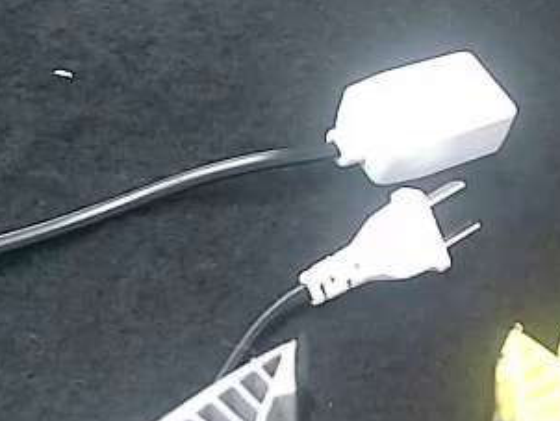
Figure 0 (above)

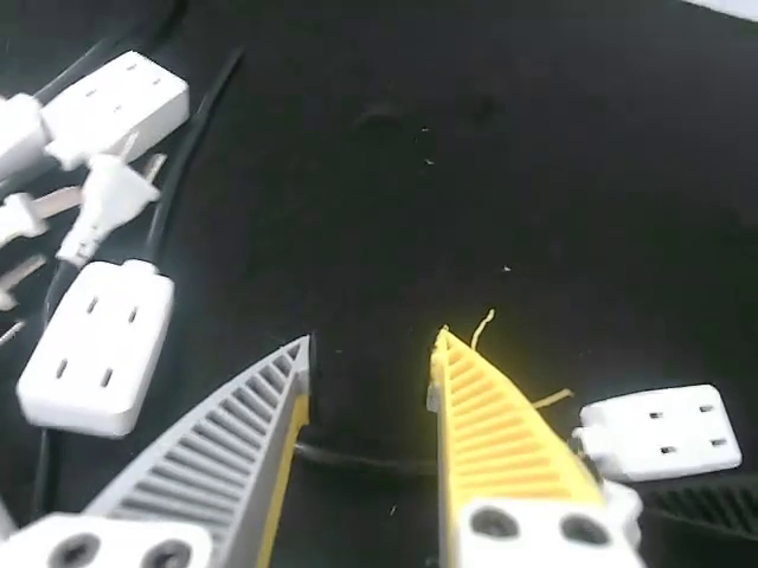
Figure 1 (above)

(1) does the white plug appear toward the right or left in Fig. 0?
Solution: right
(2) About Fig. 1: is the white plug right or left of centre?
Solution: left
